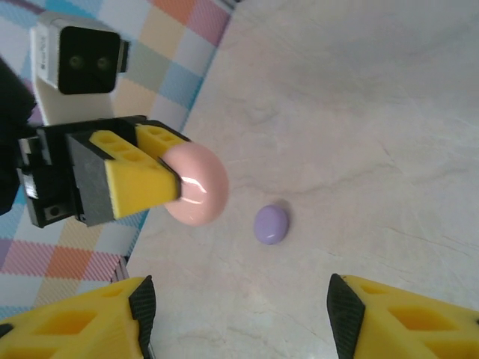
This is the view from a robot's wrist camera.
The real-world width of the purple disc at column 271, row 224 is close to forty-seven millimetres.
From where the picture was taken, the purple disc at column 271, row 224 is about three hundred fifty-five millimetres away.
